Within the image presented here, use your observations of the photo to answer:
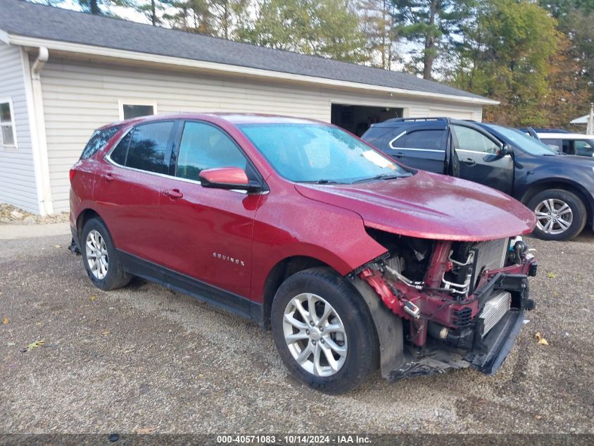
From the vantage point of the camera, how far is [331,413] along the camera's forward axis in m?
2.88

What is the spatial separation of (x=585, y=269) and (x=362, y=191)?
397 cm

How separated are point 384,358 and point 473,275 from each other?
0.73 metres

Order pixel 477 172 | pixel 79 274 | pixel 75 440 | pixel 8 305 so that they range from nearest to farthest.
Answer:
pixel 75 440 < pixel 8 305 < pixel 79 274 < pixel 477 172

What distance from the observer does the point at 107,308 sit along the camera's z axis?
4.60 metres

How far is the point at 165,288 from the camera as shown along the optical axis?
5.18m

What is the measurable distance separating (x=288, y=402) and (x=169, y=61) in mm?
8751

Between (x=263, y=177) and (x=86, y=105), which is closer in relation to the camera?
(x=263, y=177)

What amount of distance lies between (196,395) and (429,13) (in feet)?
120

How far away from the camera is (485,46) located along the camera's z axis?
33.4 meters

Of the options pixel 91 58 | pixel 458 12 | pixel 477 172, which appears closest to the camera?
pixel 477 172

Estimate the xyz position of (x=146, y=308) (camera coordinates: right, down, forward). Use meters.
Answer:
(-1.43, 0.82, 4.58)

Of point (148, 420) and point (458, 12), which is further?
point (458, 12)

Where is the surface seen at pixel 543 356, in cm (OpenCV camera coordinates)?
(181, 98, 353)

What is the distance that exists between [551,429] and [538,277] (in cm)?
307

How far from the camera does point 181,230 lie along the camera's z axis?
12.7 feet

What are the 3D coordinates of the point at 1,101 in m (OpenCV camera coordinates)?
(-6.06, -2.49, 9.87)

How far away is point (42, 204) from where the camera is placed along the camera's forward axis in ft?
30.5

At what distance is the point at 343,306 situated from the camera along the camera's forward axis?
2820mm

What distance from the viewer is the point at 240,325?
4.19 metres

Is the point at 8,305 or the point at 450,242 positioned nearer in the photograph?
the point at 450,242

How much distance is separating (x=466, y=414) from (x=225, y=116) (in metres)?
2.79

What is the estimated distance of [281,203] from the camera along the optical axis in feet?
10.5
